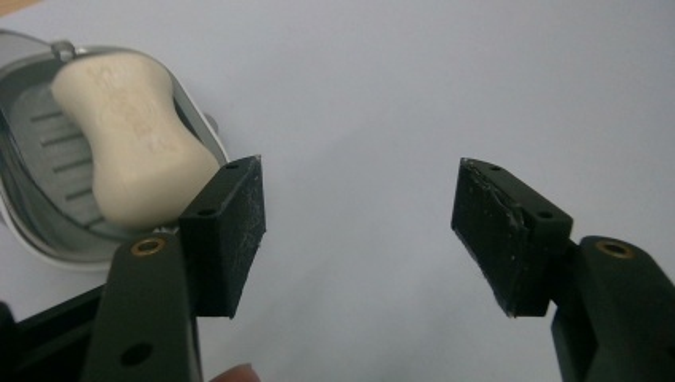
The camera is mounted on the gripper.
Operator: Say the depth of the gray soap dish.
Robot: 15.8 cm.
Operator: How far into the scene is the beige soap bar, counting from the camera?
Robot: 14.5 cm.
